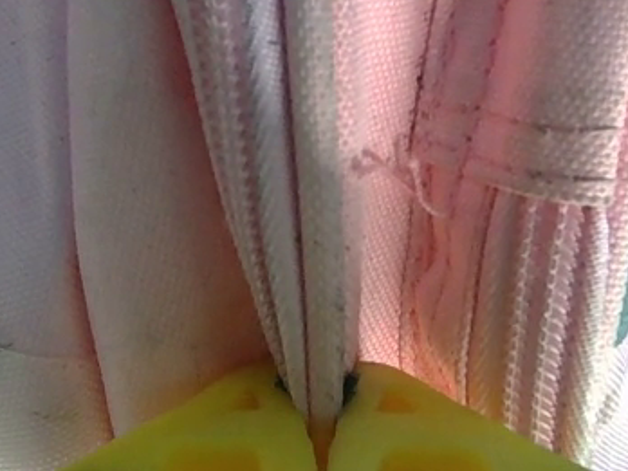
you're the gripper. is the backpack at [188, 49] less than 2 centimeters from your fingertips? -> No
